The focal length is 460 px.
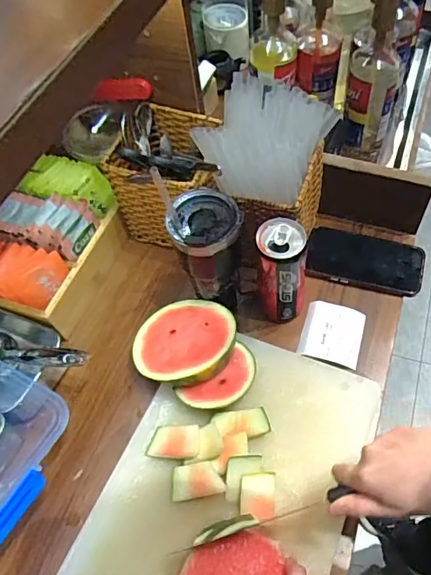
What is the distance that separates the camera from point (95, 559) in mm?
464

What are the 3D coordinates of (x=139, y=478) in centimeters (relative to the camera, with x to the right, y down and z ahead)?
(-7.9, 20.6, 50.7)

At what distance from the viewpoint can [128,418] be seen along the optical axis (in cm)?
56.2

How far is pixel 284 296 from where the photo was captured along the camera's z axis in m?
0.540

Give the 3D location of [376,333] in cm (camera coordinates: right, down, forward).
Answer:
(21.1, 6.0, 57.9)

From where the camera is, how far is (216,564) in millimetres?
428

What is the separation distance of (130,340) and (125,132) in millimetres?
264

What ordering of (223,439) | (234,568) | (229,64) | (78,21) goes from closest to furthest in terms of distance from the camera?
(234,568)
(223,439)
(78,21)
(229,64)

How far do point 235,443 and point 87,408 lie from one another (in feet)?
0.607

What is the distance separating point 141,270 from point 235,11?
2.098 feet

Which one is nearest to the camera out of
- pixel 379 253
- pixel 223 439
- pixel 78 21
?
pixel 223 439

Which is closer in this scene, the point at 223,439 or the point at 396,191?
the point at 223,439

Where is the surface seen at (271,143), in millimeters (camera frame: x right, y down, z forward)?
(61, -151, 489)

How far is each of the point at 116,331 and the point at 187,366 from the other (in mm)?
149

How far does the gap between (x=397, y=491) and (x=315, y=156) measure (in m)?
0.383

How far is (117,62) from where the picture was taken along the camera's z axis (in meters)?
0.601

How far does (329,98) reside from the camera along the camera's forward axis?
0.811m

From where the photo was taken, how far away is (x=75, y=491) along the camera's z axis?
525 millimetres

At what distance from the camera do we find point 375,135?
2.602ft

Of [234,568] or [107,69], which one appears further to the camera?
[107,69]

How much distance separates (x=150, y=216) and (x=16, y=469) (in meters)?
0.333

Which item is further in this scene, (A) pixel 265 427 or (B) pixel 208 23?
(B) pixel 208 23

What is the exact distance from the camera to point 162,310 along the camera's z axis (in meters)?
0.599
